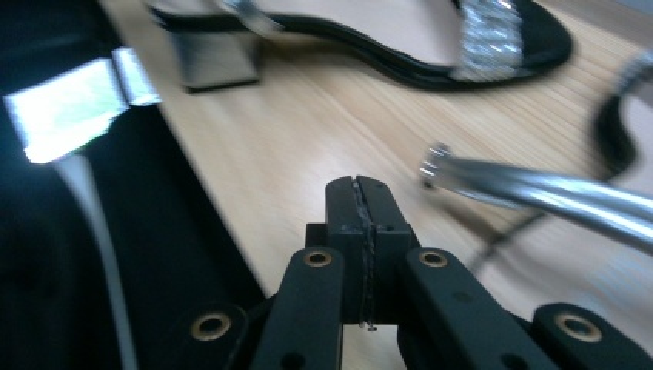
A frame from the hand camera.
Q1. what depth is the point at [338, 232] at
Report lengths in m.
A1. Around 0.079 metres.

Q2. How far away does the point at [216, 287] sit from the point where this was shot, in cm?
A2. Around 15.7 centimetres.

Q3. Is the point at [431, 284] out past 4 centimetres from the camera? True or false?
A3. True.

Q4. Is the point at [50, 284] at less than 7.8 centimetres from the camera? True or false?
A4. False.

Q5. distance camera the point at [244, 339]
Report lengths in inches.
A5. Around 2.1 inches.

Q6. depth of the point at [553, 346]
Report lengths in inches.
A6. Around 2.1 inches.

